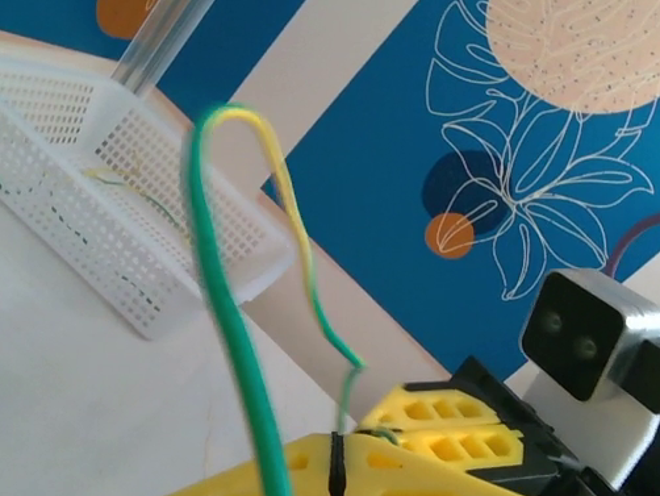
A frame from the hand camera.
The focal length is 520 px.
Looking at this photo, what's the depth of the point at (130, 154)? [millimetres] 696 millimetres
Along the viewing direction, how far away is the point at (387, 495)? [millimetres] 69 millimetres
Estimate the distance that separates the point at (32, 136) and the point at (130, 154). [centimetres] 24.4 centimetres
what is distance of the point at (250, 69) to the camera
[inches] 27.4 inches
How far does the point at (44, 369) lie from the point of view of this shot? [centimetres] 40.7 centimetres
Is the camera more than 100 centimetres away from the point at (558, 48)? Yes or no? No
